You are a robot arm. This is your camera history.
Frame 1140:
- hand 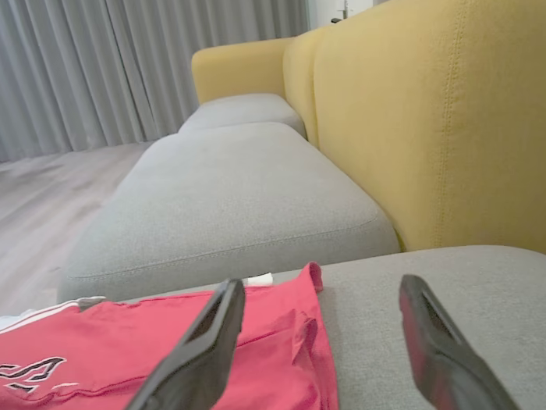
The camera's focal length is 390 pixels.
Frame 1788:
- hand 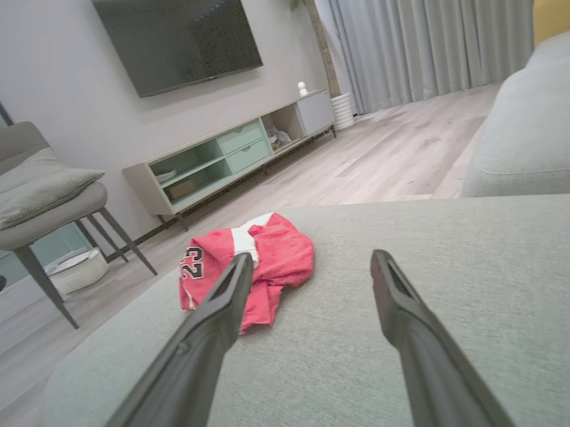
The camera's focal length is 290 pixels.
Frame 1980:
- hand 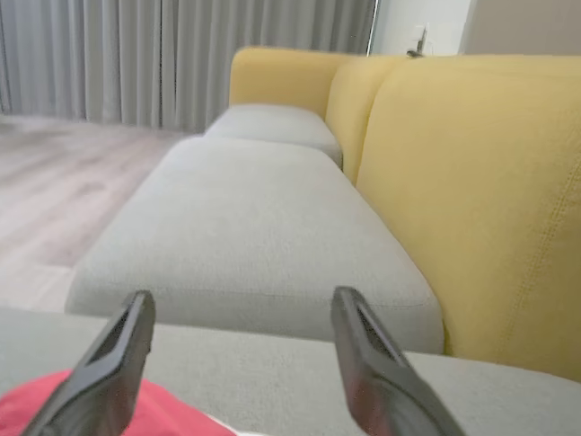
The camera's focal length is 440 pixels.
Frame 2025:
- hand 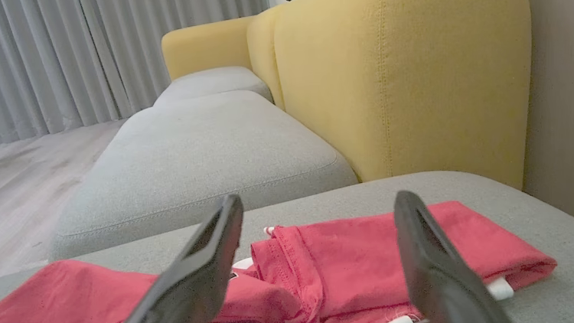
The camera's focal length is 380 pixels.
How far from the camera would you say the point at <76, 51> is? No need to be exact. 340 cm
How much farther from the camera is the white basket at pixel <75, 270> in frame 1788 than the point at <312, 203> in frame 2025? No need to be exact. 118 cm
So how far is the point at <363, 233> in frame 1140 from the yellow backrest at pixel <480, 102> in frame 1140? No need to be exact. 26 cm
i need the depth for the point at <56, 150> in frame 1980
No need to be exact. 258 cm
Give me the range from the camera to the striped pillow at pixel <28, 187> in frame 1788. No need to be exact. 129 cm
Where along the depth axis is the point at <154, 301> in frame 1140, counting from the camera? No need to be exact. 40 cm
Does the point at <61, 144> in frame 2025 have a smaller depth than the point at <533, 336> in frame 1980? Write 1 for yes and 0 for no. 0
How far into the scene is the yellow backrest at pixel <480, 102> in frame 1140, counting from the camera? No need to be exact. 50 cm
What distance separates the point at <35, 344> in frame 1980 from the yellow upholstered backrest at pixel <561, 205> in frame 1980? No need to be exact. 58 cm
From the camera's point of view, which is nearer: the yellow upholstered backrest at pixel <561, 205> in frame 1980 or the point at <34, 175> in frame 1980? The yellow upholstered backrest at pixel <561, 205> in frame 1980
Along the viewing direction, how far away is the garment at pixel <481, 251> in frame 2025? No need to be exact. 28 cm
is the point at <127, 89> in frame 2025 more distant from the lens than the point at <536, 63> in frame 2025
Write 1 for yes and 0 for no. 1
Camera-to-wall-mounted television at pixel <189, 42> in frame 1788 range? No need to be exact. 232 cm
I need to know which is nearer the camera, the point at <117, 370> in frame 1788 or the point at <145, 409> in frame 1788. The point at <145, 409> in frame 1788
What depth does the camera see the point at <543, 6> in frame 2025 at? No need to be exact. 61 cm
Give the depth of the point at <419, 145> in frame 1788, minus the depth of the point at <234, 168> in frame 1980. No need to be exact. 75 cm
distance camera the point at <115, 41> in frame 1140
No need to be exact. 342 cm
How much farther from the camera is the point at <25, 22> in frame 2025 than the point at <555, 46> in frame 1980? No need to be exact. 211 cm
